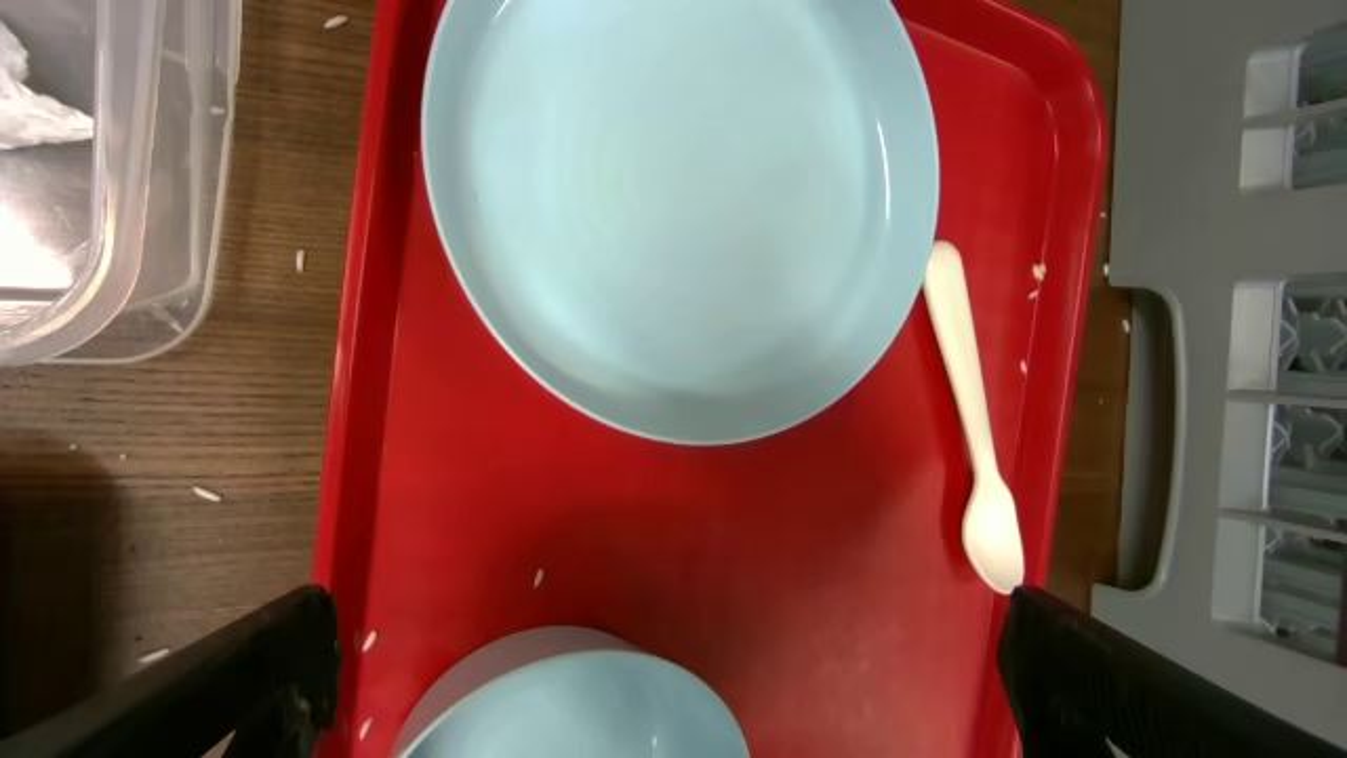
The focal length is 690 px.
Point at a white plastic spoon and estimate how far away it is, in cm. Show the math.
Pixel: (994, 546)
Opposite edges: (939, 242), (1001, 593)
Apparent size = √((1001 − 939)² + (593 − 242)²) = 356 px
Actual size ≈ 15.9 cm
Distance = focal length × actual size / apparent size = 690 × 15.9 / 356 = 30.8 cm
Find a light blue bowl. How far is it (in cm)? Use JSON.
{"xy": [680, 144], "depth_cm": 23.6}
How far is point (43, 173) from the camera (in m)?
0.168
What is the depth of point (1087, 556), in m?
0.346
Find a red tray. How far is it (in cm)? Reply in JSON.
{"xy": [760, 556], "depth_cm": 26.6}
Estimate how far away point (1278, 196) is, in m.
0.272
